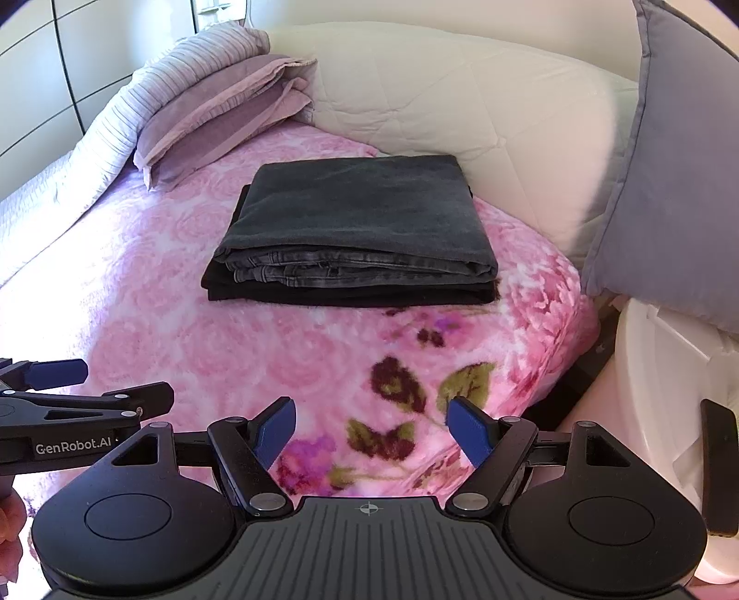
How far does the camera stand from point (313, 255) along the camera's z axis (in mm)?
353

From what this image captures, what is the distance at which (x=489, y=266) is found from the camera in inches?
13.47

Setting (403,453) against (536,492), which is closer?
(536,492)

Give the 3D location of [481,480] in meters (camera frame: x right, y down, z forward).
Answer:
(0.024, 0.033, 0.063)

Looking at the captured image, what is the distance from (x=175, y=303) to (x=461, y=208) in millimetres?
381

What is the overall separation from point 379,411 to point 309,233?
19.4cm

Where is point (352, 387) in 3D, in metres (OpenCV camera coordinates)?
(-0.012, 0.061, 0.318)

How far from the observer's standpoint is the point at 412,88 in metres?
0.499

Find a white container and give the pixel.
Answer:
(656, 369)

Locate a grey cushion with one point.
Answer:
[684, 176]

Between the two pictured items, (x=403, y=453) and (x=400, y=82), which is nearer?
(x=403, y=453)

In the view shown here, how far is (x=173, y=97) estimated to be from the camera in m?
0.584

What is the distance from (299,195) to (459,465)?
1.201 ft

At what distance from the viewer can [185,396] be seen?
0.315 metres

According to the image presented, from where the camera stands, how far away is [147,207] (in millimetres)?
562

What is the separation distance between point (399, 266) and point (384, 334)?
72 millimetres

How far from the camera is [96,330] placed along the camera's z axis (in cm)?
37.3

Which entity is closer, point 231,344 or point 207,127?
point 231,344

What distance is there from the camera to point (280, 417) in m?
0.107
